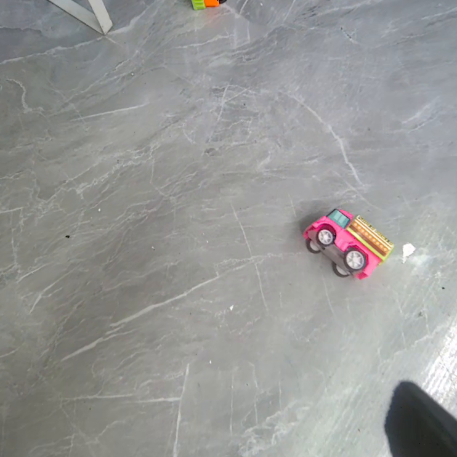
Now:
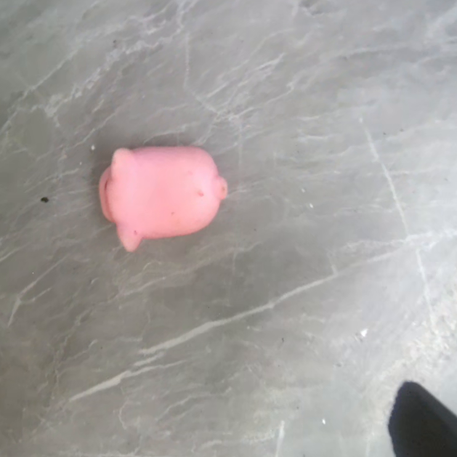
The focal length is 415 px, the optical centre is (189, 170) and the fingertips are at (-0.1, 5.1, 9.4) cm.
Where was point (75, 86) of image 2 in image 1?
[94, 179]
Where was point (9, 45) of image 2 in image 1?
[62, 158]
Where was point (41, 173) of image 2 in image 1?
[68, 222]
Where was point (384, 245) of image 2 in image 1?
[240, 261]
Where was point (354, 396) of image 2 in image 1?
[226, 345]
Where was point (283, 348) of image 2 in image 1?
[190, 319]
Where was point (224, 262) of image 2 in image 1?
[162, 270]
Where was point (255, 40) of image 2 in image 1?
[184, 164]
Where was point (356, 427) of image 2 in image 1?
[227, 364]
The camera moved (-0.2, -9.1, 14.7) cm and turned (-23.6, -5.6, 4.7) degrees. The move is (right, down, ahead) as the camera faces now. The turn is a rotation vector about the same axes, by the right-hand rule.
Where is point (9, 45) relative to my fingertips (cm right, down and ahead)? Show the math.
In image 1: (62, 158)
Lens distortion: small
Without the rotation = (62, 158) rotated by (23.6, 5.6, -4.7) degrees = (88, -13)
Parallax in x = 88 - 9 = 79 px
Pixels from centre = 88 - 189 = -101 px
Depth = (focal length * move right - pixels from centre * move ahead) / parallax = (415 * (-0.2) - (-101) * 14.7) / 79 = (-83 - (-1484.7)) / 79 = 1401.7 / 79 = 17.7 cm
Right of the camera ≈ -7.7 cm
Down from the camera ≈ -5.0 cm
Offset = (right, down, depth) - fingertips = (-7.7, -5.0, 17.7) - (-0.1, 5.1, 9.4) = (-7.6, -10.1, 8.3) cm
Between the fingers? no
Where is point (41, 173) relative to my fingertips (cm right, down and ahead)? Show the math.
In image 1: (68, 222)
Lens distortion: small
Without the rotation = (68, 222) rotated by (23.6, 5.6, -4.7) degrees = (106, 57)
Parallax in y = 57 - 173 = -116 px
Pixels from centre = 57 - 170 = -113 px
Depth = (focal length * move down - pixels from centre * move ahead) / parallax = (415 * (-9.1) - (-113) * 14.7) / (-116) = (-3776.5 - (-1661.1)) / (-116) = -2115.4 / (-116) = 18.2 cm
Right of the camera = (x - centre x) * depth / focal length = (41 - 189) * 18.2 / 415 = -6.5 cm
Down from the camera = (y - centre y) * depth / focal length = (173 - 170) * 18.2 / 415 = 0.1 cm
Offset = (right, down, depth) - fingertips = (-6.5, 0.1, 18.2) - (-0.1, 5.1, 9.4) = (-6.4, -5.0, 8.8) cm
Between the fingers? no
